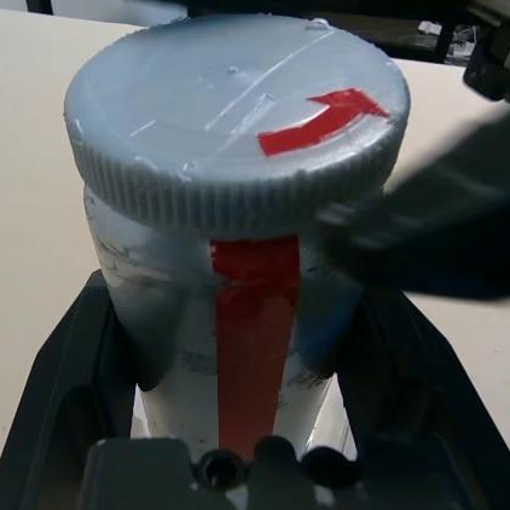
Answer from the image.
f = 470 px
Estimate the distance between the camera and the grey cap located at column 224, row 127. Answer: 7 cm
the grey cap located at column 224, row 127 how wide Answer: 5 cm
